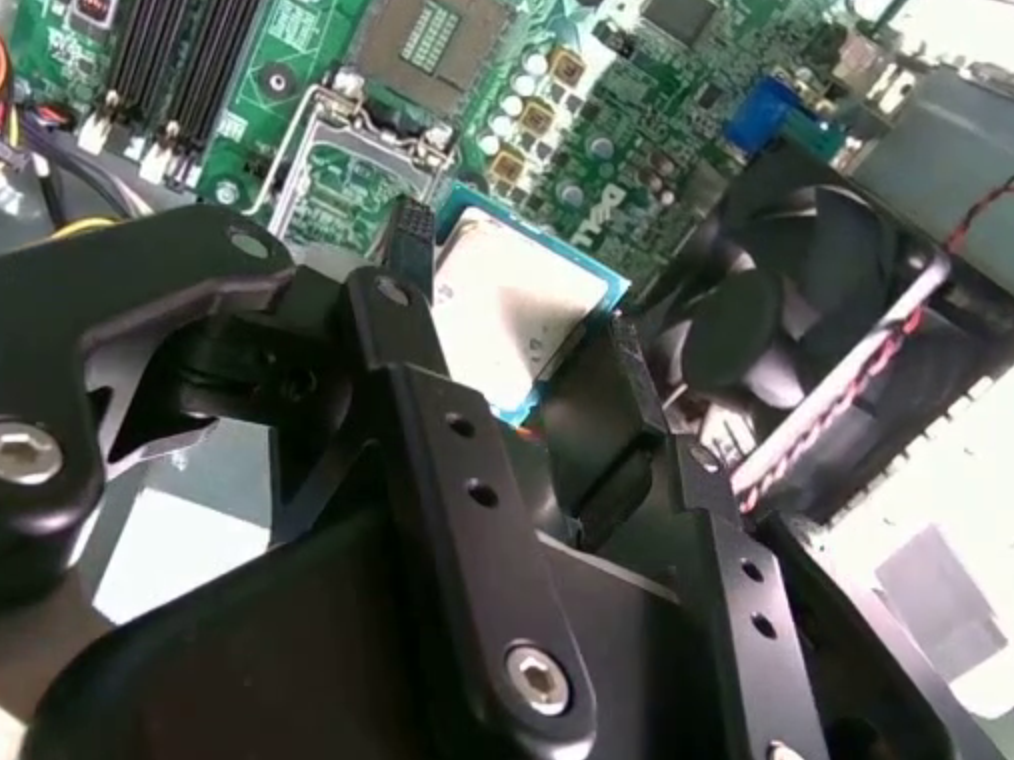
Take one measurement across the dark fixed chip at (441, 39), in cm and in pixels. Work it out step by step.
Real span: about 3.8 cm
Edges: (380, 7), (486, 63)
Apparent span = sqrt((486 - 380)^2 + (63 - 7)^2) = 120 px
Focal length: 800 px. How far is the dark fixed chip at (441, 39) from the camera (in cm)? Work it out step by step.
Depth = focal length * real span / apparent span = 800 * 3.8 / 120 = 25.3 cm
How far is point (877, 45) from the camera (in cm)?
23.8
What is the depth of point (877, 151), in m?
0.237
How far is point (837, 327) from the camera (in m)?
0.183
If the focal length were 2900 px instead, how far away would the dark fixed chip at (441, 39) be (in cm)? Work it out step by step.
Depth = focal length * real span / apparent span = 2900 * 3.8 / 120 = 91.8 cm
